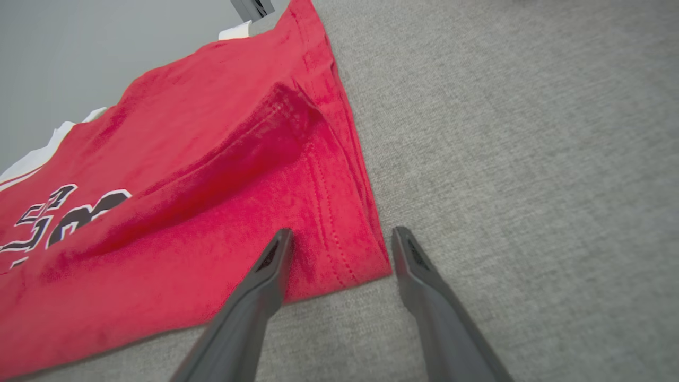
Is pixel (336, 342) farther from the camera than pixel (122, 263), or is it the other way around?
Pixel (122, 263)
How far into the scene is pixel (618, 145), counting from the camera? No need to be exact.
87 millimetres
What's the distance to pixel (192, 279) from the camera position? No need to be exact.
116 millimetres
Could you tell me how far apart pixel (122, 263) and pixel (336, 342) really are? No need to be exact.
120 millimetres
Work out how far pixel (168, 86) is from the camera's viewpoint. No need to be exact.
214 millimetres
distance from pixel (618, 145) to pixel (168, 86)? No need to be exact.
284 millimetres
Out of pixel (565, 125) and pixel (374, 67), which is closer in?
Pixel (565, 125)
